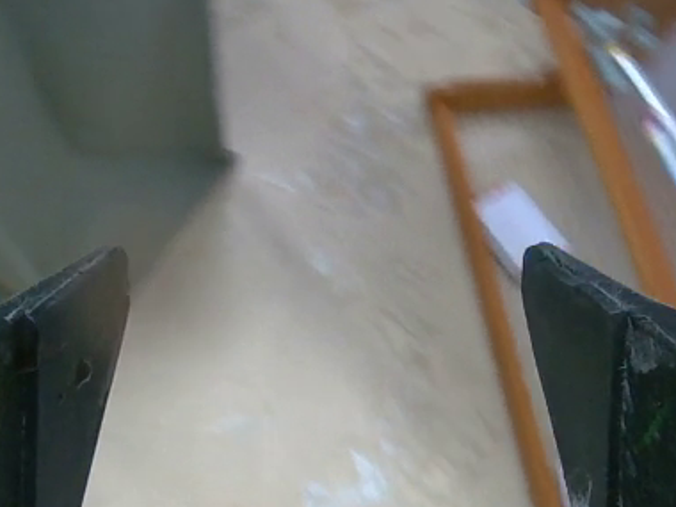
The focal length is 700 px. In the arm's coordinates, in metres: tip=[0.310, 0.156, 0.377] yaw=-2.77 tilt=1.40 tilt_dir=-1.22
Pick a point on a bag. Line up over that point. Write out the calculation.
Bag: pixel (52, 15)
Where the gripper would land: (254, 470)
Offset right in the image ≈ -0.117 m
Offset up in the image ≈ 0.178 m
Image right, in the arm's axes = (cos(yaw), sin(yaw)) = (cos(-2.77), sin(-2.77)) = (-0.932, -0.363)
Image up, in the arm's axes = (-sin(yaw), cos(yaw)) = (0.363, -0.932)
Move = offset right · image right + offset up · image up = -0.117 · (-0.932, -0.363) + 0.178 · (0.363, -0.932) = (0.174, -0.123) m
Target = tip + move = (0.310, 0.156) + (0.174, -0.123) = (0.484, 0.033) m
Distance to move = √(0.174² + (-0.123)²) = 0.213 m
Lined up already (within 0.02 m)? 0.213 ≥ 0.02, so no
